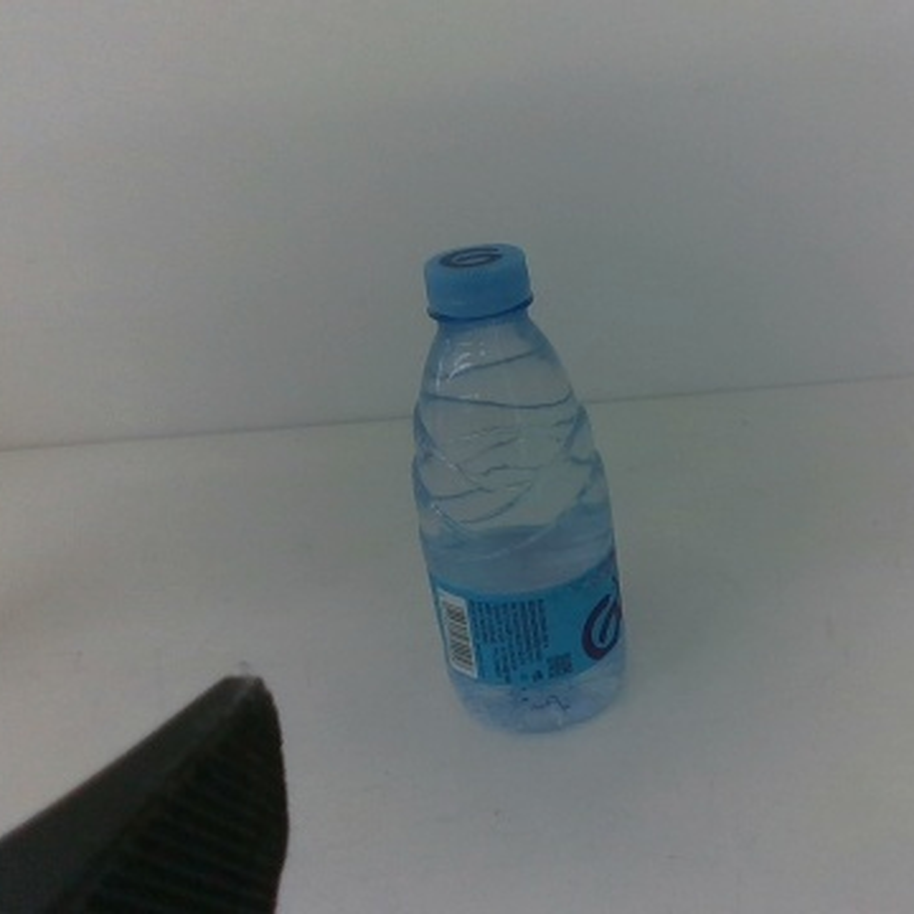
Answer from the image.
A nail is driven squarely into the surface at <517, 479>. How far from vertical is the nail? About 78 degrees
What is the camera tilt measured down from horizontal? About 24 degrees
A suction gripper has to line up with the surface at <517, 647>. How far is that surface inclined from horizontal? About 87 degrees
